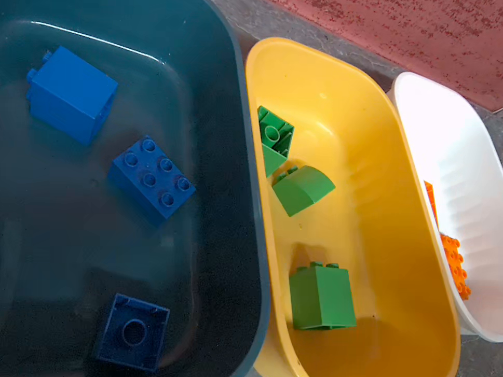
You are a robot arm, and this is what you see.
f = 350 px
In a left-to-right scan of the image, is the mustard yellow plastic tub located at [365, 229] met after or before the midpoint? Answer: After.
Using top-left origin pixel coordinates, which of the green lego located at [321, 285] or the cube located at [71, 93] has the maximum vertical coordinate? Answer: The green lego.
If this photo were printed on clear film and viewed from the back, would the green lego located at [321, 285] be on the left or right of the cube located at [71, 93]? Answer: Left.
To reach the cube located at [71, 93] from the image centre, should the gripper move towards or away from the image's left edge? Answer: Towards.
